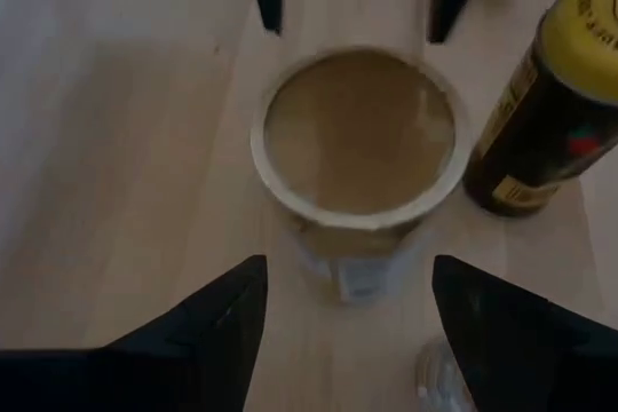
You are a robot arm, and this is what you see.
Input: How far the fingers are from the yellow lid (inches)? Round it.
Output: Measured from the fingertips, the yellow lid is 4 inches away.
